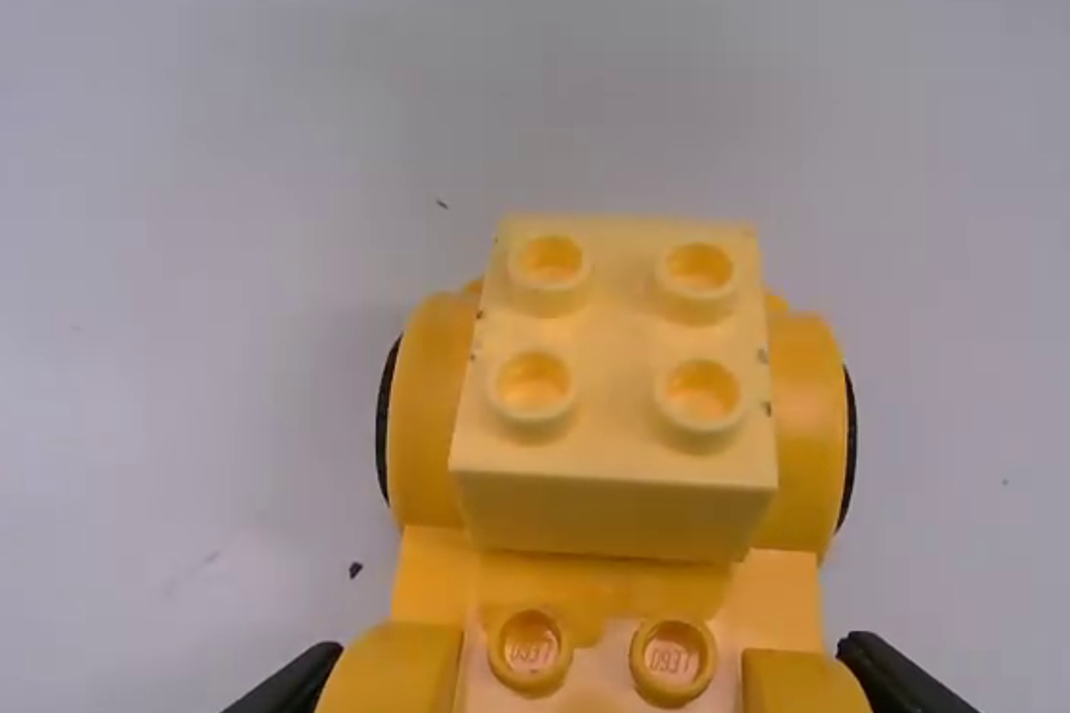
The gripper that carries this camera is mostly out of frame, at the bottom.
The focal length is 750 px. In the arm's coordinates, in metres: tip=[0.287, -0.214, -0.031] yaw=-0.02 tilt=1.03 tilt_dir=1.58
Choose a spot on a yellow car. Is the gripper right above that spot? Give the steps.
Yellow car: at (790, 593)
Going straight down, the gripper lands at: (594, 679)
Gap right in the image ≈ 0.024 m
Gap up in the image ≈ 0.006 m
Image right, in the arm's axes = (cos(yaw), sin(yaw)) = (cos(-0.02), sin(-0.02)) = (1.000, -0.020)
Image up, in the arm's axes = (-sin(yaw), cos(yaw)) = (0.020, 1.000)
Move = gap right · image right + gap up · image up = 0.024 · (1.000, -0.020) + 0.006 · (0.020, 1.000) = (0.024, 0.006) m
New position = tip + move = (0.287, -0.214) + (0.024, 0.006) = (0.311, -0.208) m
Length of the move = √(0.024² + 0.006²) = 0.025 m
Lined up (within 0.02 m)? 0.025 ≥ 0.02, so no
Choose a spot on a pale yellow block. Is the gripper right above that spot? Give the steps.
Pale yellow block: at (613, 508)
Going straight down, the gripper lands at: (594, 679)
Gap right in the image ≈ 0.003 m
Gap up in the image ≈ 0.010 m
Image right, in the arm's axes = (cos(yaw), sin(yaw)) = (cos(-0.02), sin(-0.02)) = (1.000, -0.020)
Image up, in the arm's axes = (-sin(yaw), cos(yaw)) = (0.020, 1.000)
Move = gap right · image right + gap up · image up = 0.003 · (1.000, -0.020) + 0.010 · (0.020, 1.000) = (0.003, 0.010) m
New position = tip + move = (0.287, -0.214) + (0.003, 0.010) = (0.290, -0.204) m
Length of the move = √(0.003² + 0.010²) = 0.010 m
Lined up (within 0.02 m)? 0.010 < 0.02, so yes
